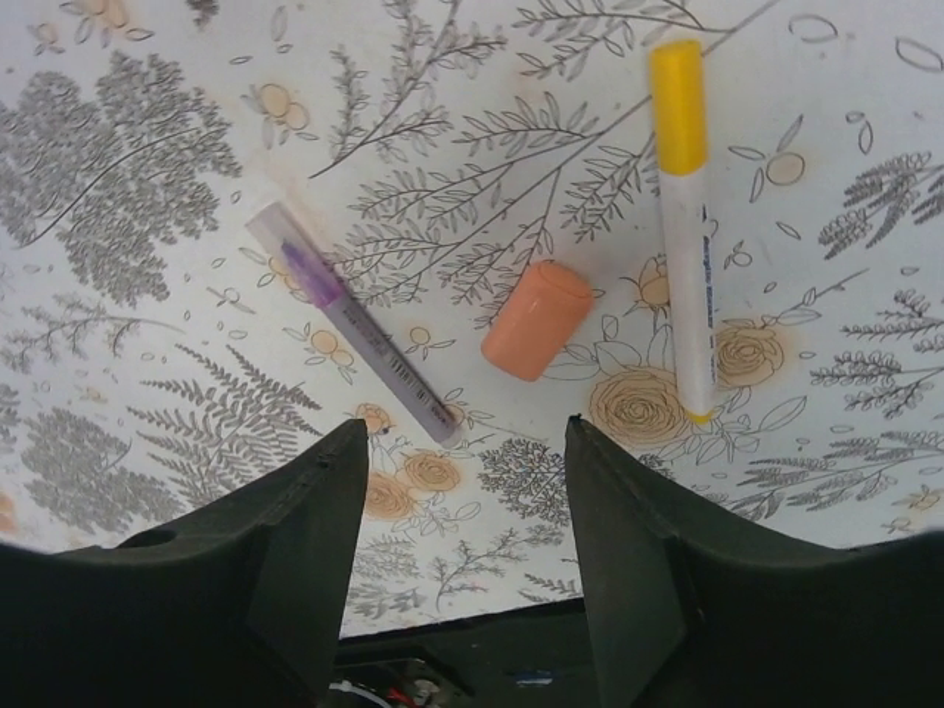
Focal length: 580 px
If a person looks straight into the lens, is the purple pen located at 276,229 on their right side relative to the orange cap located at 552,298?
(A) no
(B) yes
B
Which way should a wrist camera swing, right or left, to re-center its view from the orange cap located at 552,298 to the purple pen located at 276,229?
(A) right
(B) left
B
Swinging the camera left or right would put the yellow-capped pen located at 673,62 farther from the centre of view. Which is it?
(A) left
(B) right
A
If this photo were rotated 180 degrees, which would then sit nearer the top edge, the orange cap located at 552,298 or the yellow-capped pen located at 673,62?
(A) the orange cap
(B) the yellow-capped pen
A
